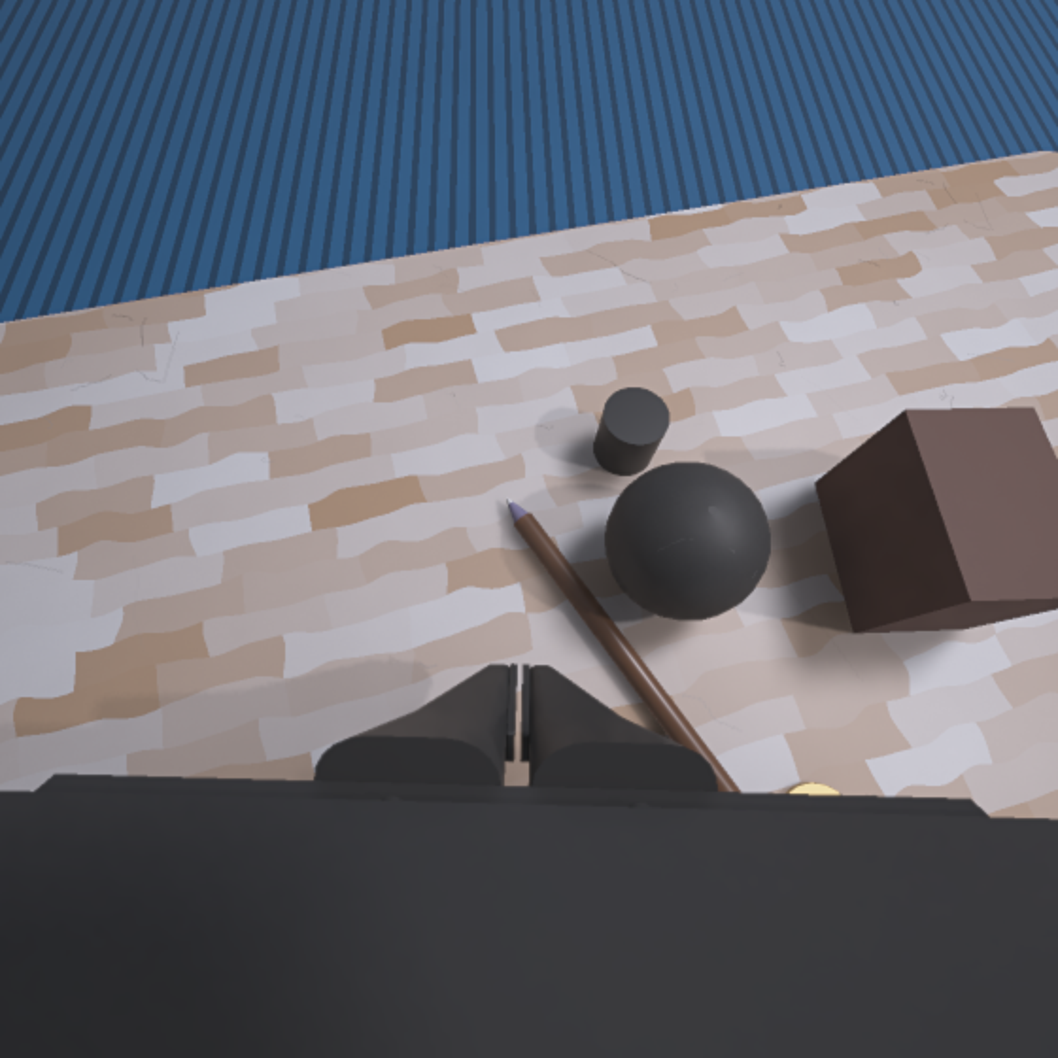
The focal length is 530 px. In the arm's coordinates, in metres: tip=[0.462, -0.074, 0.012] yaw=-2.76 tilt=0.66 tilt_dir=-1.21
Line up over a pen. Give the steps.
Pen: pixel (614, 643)
Where the gripper would land if lowered straight down: (517, 686)
Gap right in the picture ≈ 0.028 m
Gap up in the picture ≈ 0.013 m
Picture right, in the arm's axes = (cos(yaw), sin(yaw)) = (cos(-2.76), sin(-2.76)) = (-0.928, -0.372)
Picture up, in the arm's axes = (-sin(yaw), cos(yaw)) = (0.372, -0.928)
Move = gap right × picture right + gap up × picture up = 0.028 × (-0.928, -0.372) + 0.013 × (0.372, -0.928) = (-0.021, -0.022) m
Target = tip + move = (0.462, -0.074) + (-0.021, -0.022) = (0.441, -0.096) m
Length of the move = √((-0.021)² + (-0.022)²) = 0.030 m
Lined up before moving (within 0.02 m)? 0.030 ≥ 0.02, so no
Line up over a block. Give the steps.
Block: pixel (945, 520)
Where the gripper would land if lowered straight down: (517, 686)
Gap right in the picture ≈ 0.102 m
Gap up in the picture ≈ 0.039 m
Picture right, in the arm's axes = (cos(yaw), sin(yaw)) = (cos(-2.76), sin(-2.76)) = (-0.928, -0.372)
Picture up, in the arm's axes = (-sin(yaw), cos(yaw)) = (0.372, -0.928)
Move = gap right × picture right + gap up × picture up = 0.102 × (-0.928, -0.372) + 0.039 × (0.372, -0.928) = (-0.080, -0.074) m
Target = tip + move = (0.462, -0.074) + (-0.080, -0.074) = (0.382, -0.148) m
Length of the move = √((-0.080)² + (-0.074)²) = 0.109 m
Lined up before moving (within 0.02 m)? 0.109 ≥ 0.02, so no
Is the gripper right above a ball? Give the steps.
Ball: pixel (688, 541)
Where the gripper would land if lowered straight down: (517, 686)
Gap right in the picture ≈ 0.040 m
Gap up in the picture ≈ 0.032 m
Picture right, in the arm's axes = (cos(yaw), sin(yaw)) = (cos(-2.76), sin(-2.76)) = (-0.928, -0.372)
Picture up, in the arm's axes = (-sin(yaw), cos(yaw)) = (0.372, -0.928)
Move = gap right × picture right + gap up × picture up = 0.040 × (-0.928, -0.372) + 0.032 × (0.372, -0.928) = (-0.025, -0.045) m
Target = tip + move = (0.462, -0.074) + (-0.025, -0.045) = (0.437, -0.119) m
Length of the move = √((-0.025)² + (-0.045)²) = 0.051 m
Lined up (within 0.02 m)? 0.051 ≥ 0.02, so no
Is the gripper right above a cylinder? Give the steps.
Cylinder: pixel (630, 431)
Where the gripper would land if lowered straight down: (517, 686)
Gap right in the picture ≈ 0.031 m
Gap up in the picture ≈ 0.075 m
Picture right, in the arm's axes = (cos(yaw), sin(yaw)) = (cos(-2.76), sin(-2.76)) = (-0.928, -0.372)
Picture up, in the arm's axes = (-sin(yaw), cos(yaw)) = (0.372, -0.928)
Move = gap right × picture right + gap up × picture up = 0.031 × (-0.928, -0.372) + 0.075 × (0.372, -0.928) = (-0.001, -0.081) m
Target = tip + move = (0.462, -0.074) + (-0.001, -0.081) = (0.461, -0.155) m
Length of the move = √((-0.001)² + (-0.081)²) = 0.081 m
Lined up (within 0.02 m)? 0.081 ≥ 0.02, so no
